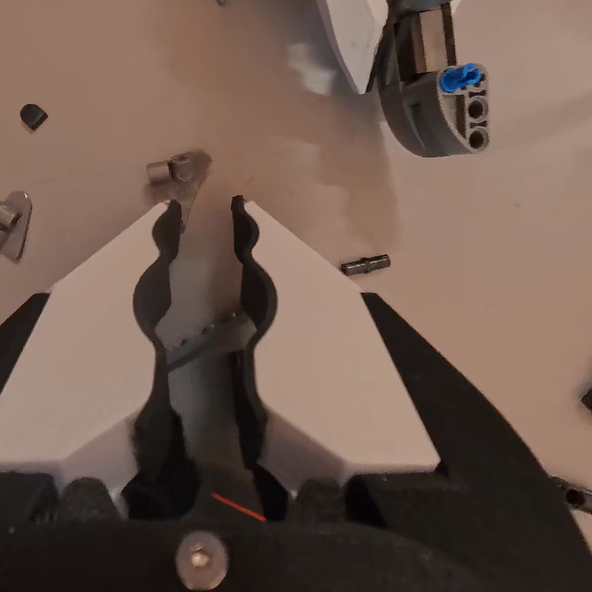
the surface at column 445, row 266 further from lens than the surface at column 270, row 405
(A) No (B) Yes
B
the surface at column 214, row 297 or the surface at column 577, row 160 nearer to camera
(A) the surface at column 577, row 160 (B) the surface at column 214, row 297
B
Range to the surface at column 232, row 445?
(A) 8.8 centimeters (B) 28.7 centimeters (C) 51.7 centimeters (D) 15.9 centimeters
D
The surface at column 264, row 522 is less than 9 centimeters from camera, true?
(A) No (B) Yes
A
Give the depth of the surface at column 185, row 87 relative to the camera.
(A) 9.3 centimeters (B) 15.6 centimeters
B
